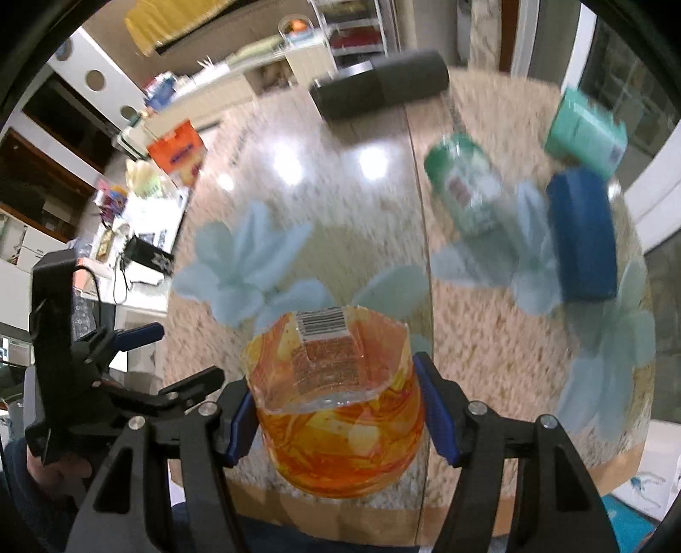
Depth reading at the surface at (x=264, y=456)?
0.219 m.
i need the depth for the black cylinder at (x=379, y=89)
0.244 m.
